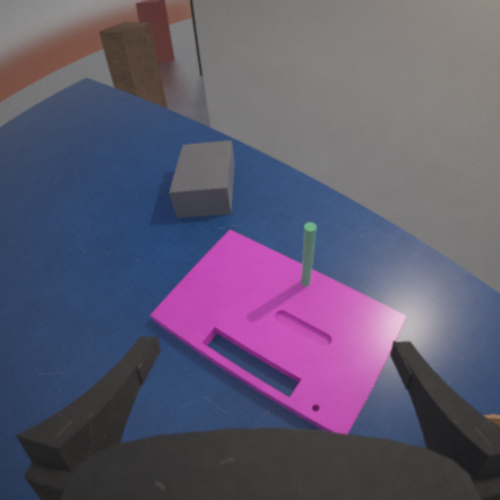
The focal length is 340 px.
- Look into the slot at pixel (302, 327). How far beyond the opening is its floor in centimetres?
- 0.4cm
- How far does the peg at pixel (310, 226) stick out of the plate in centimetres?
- 6.4cm
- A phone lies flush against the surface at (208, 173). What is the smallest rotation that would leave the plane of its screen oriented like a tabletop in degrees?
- 0 deg
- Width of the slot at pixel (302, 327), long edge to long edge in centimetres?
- 1.0cm
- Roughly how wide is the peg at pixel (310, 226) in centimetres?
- 0.8cm
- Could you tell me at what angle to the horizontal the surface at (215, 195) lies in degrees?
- 89 deg
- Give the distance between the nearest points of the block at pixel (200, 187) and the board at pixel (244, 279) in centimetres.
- 3.0cm
